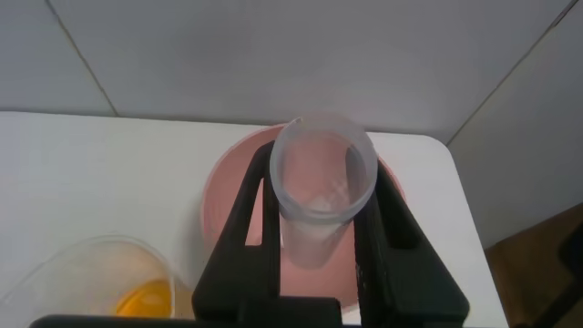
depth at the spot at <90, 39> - 256 millimetres.
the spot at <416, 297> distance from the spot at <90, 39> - 311 millimetres.
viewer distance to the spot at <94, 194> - 282 millimetres.
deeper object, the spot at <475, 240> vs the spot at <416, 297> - The spot at <475, 240>.
